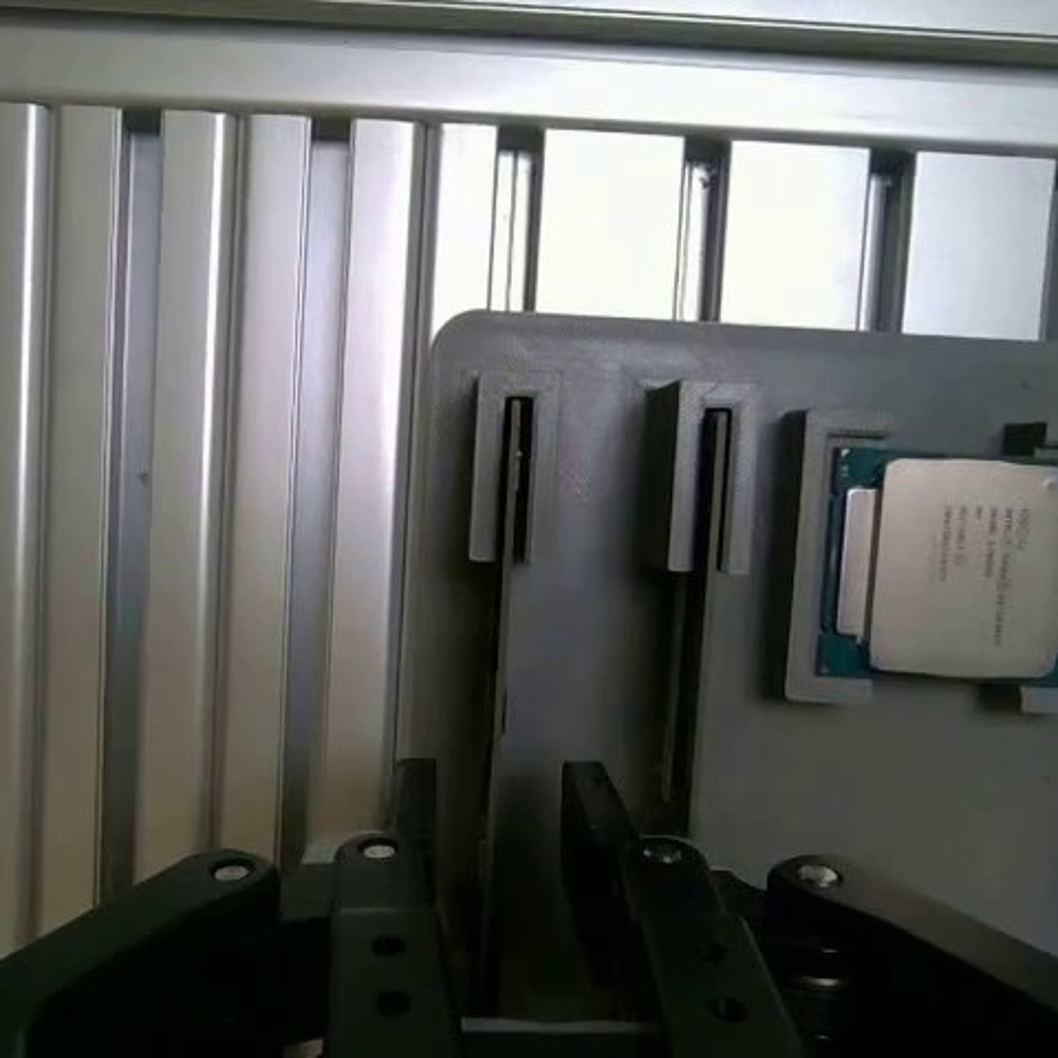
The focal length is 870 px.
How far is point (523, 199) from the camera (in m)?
0.19
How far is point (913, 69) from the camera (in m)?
0.19
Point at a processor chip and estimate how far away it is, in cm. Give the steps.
Pixel: (973, 530)
Edges: (961, 675), (979, 462)
Span in the image = sqrt((979 - 961)^2 + (675 - 462)^2) = 214 px
Actual span: about 4.2 cm
Distance from the camera = focal length * actual span / span in the image = 870 * 4.2 / 214 = 17.1 cm
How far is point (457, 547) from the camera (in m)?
0.18
